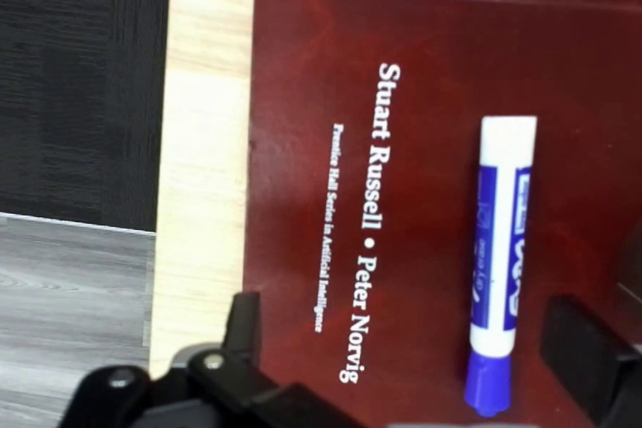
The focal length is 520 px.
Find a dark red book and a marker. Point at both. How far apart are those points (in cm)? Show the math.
Dark red book: pixel (630, 72), depth ≈ 19.6 cm
Marker: pixel (506, 131), depth ≈ 18.9 cm
Difference in the image plane ≈ 5.4 cm
Depth difference = 19.6 - 18.9 = 0.7 cm
Total distance = sqrt(difference in the image plane^2 + depth difference^2) = sqrt(5.4^2 + 0.7^2) = 5.4 cm
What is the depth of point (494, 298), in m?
0.206
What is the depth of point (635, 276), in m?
0.201
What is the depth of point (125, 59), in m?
1.075
